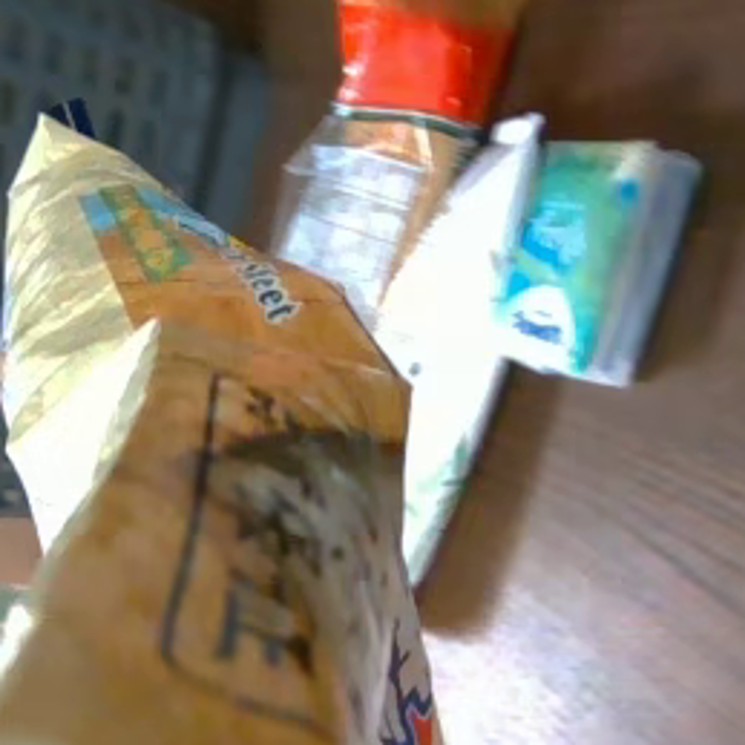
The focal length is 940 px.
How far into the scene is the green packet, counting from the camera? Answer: About 27.9 centimeters.
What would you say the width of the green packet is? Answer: About 4.6 centimeters.
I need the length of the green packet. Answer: About 7.3 centimeters.
